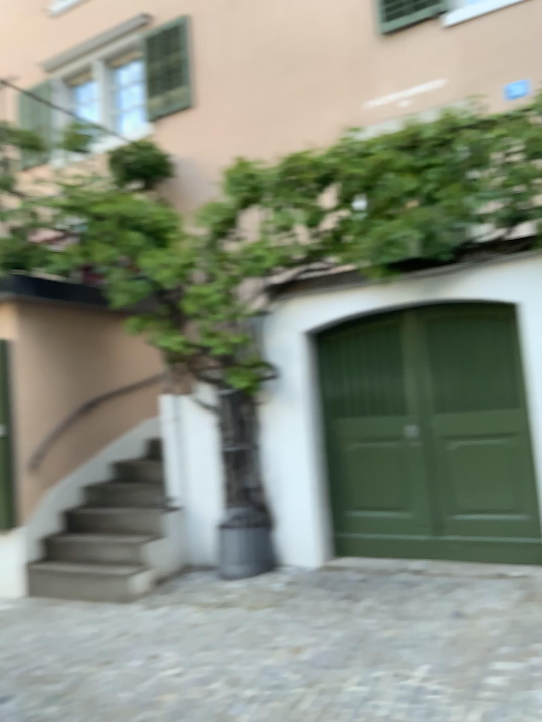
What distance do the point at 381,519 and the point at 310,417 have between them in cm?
94

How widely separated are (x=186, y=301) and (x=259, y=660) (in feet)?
8.98

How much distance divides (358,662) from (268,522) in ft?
6.20

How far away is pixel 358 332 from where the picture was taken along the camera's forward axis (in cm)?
483

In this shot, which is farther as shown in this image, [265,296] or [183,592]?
[265,296]

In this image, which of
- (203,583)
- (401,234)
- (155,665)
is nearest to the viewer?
(155,665)

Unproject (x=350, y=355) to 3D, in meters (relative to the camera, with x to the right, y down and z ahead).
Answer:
(0.64, 0.02, 4.87)

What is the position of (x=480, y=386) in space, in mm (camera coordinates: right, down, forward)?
(1505, 238, 4375)

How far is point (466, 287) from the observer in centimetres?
428

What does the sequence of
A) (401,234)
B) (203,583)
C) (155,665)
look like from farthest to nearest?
(203,583) > (401,234) > (155,665)

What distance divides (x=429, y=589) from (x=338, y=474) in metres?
1.19

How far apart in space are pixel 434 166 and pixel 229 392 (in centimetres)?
231

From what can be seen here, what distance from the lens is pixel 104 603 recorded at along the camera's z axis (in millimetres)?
4621

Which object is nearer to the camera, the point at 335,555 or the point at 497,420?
the point at 497,420

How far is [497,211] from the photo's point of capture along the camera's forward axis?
3.99 metres

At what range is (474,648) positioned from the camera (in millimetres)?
3105

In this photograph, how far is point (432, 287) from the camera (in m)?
4.39

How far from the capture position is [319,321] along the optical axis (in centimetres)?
479

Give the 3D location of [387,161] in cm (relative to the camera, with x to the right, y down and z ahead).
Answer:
(86, -141, 447)

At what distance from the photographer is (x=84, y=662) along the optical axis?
3594 millimetres

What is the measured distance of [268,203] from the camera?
4.80m

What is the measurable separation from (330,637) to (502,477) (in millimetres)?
1690

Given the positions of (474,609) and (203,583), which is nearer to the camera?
(474,609)
